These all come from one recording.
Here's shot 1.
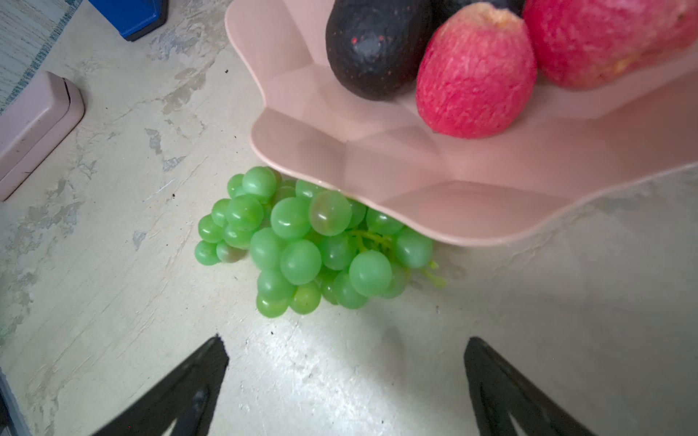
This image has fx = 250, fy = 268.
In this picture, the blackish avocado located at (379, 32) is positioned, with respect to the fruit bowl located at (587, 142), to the left.
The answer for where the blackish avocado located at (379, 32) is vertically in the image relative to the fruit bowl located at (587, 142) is up.
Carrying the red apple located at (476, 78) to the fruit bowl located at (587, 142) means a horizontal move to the right in the frame.
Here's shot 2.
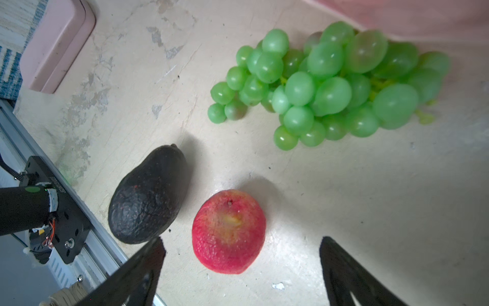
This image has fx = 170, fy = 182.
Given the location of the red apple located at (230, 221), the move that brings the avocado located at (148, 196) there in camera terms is 7.2 centimeters right, 1.1 centimeters down and 2.2 centimeters back.
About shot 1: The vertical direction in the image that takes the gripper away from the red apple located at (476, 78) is down.
